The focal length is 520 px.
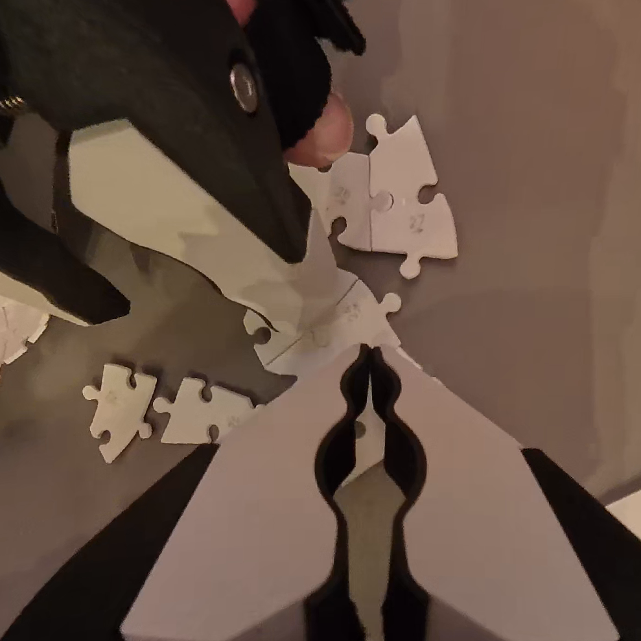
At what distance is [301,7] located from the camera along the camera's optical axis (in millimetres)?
104

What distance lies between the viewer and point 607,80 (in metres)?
0.135

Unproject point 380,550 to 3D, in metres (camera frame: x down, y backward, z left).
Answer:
(0.074, -0.153, -0.019)

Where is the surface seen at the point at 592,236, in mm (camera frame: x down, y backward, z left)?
(-20, -133, -71)

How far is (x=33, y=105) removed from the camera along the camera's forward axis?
0.077 m

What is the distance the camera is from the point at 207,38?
71 mm

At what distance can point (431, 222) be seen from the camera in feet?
0.499

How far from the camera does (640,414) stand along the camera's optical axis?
0.407 feet

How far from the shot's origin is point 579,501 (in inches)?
3.02

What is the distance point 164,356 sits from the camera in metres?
0.196

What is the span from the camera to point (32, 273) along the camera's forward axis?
0.142 metres
